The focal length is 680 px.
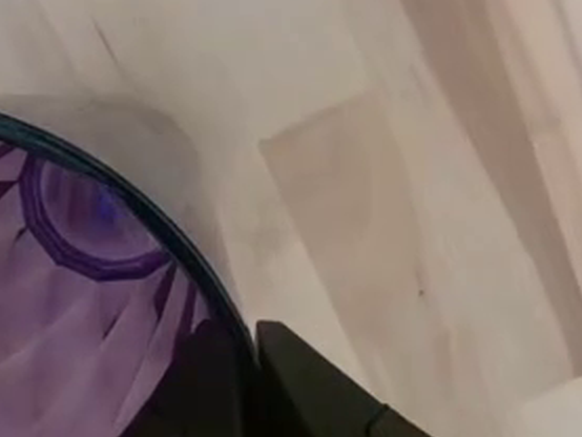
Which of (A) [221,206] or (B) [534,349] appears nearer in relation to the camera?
(A) [221,206]

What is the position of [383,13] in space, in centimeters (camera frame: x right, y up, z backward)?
(3.2, 7.3, -25.0)

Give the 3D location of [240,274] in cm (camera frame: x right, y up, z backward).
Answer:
(-2.1, -2.2, -27.0)

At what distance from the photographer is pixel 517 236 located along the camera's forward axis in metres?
0.285

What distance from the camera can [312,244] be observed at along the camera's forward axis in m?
0.272

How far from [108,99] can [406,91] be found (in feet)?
0.359

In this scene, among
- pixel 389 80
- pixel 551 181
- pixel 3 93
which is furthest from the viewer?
pixel 551 181

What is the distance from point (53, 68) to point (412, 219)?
5.81 inches

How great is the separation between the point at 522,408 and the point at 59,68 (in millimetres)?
239

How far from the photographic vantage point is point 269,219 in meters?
0.265

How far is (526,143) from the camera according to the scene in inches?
10.80

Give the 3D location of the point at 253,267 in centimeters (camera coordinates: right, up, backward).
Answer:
(-1.6, -2.0, -27.0)

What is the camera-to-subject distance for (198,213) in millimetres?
260

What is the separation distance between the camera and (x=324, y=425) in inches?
2.86

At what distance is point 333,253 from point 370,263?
0.016 meters

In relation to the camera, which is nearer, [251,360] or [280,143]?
[251,360]

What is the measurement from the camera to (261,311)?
0.276 metres

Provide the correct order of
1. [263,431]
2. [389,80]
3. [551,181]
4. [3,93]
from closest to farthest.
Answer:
[263,431] < [3,93] < [389,80] < [551,181]

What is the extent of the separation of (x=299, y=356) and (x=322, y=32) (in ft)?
0.583

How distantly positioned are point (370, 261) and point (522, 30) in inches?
3.98

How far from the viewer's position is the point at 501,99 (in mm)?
267

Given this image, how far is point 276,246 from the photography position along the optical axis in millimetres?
269

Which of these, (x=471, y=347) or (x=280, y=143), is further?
(x=471, y=347)
